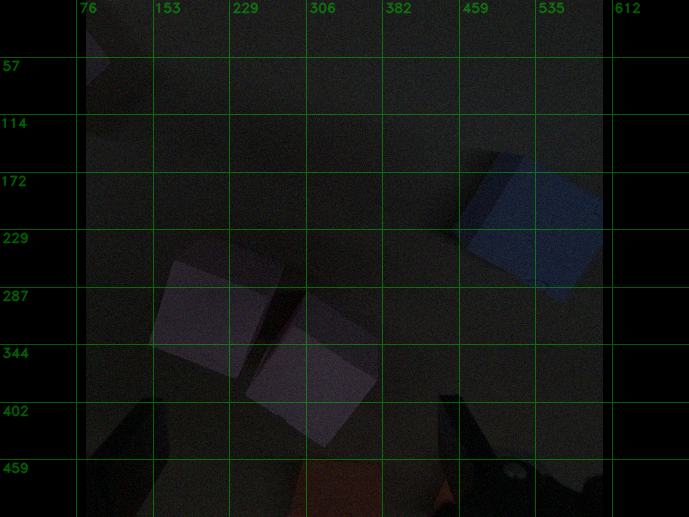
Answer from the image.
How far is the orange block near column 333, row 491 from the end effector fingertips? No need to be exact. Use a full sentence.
Right now, the orange block near column 333, row 491 is 207mm from the gripper tips.
